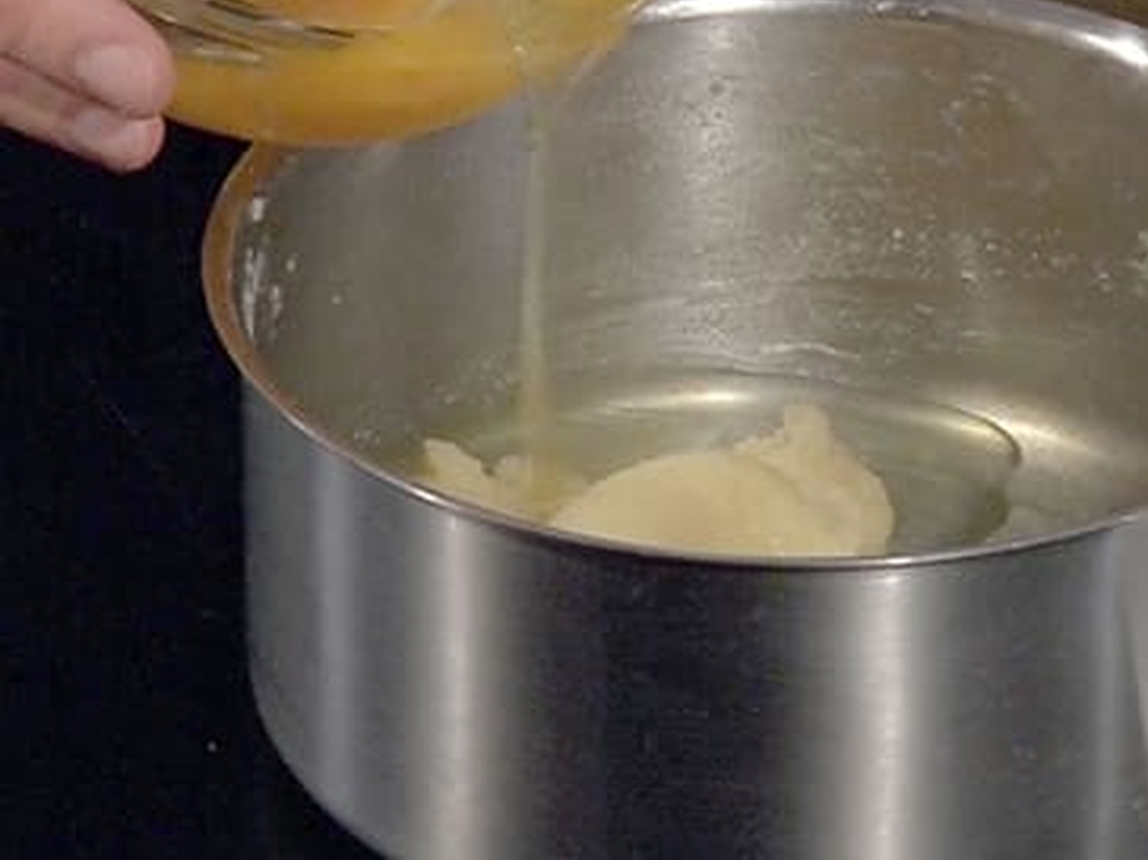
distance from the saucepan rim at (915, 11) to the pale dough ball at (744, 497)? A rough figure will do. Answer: 3 inches
